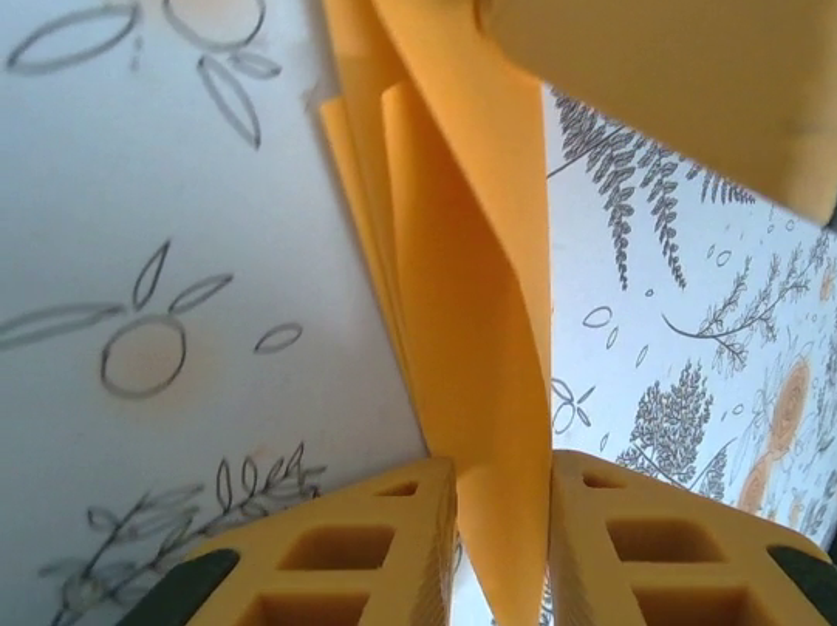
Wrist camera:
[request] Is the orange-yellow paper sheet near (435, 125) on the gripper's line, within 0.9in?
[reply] No.
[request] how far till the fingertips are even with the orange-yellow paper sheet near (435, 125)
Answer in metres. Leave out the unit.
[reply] 0.008
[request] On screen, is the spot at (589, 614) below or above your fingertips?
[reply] Below.
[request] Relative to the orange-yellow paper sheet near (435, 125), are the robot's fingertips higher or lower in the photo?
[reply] Lower.
